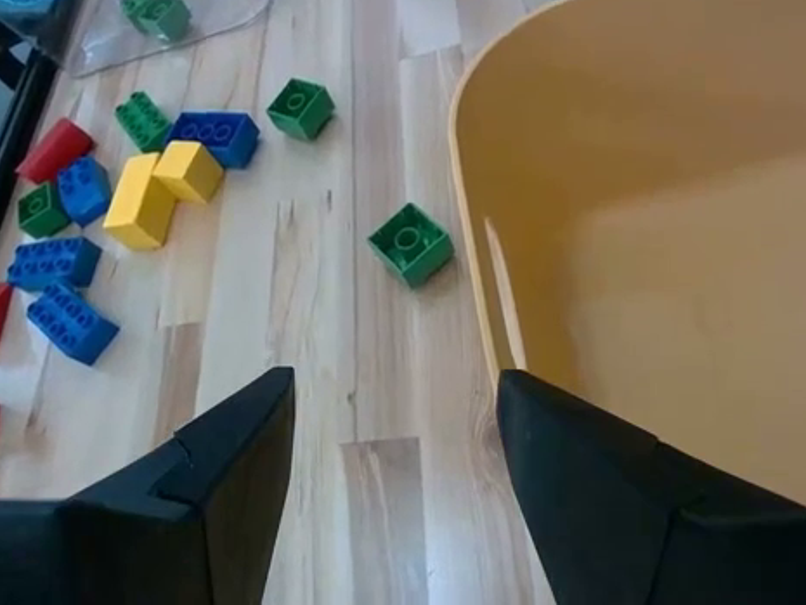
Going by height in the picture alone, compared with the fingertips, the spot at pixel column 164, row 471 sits lower.
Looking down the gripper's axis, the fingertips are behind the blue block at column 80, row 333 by 22.8 centimeters.
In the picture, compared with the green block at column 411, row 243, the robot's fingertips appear lower.
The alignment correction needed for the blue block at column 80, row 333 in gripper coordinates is 18.2 centimeters left and 8.7 centimeters down.
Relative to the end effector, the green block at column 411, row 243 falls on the right.
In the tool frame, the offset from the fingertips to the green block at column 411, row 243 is 2.2 centimeters right, 2.0 centimeters down and 19.7 centimeters forward.
